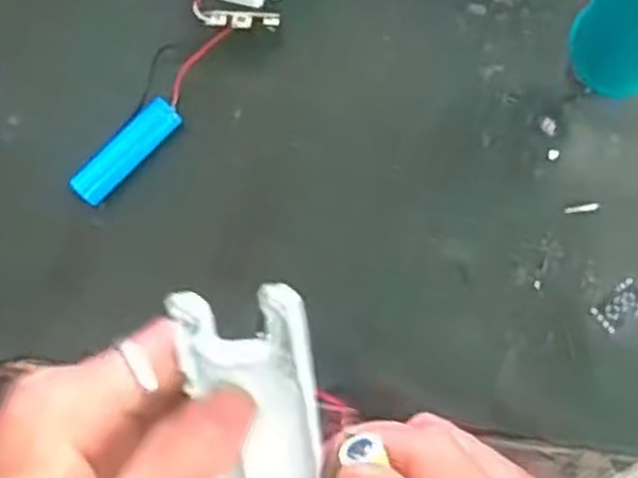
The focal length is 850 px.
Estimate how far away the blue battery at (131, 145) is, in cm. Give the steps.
Edges: (78, 198), (173, 105)
True size ≈ 5.5 cm
Apparent size = √((173 - 78)² + (198 - 105)²) = 133 px
Distance from the camera = focal length × true size / apparent size = 850 × 5.5 / 133 = 35.2 cm
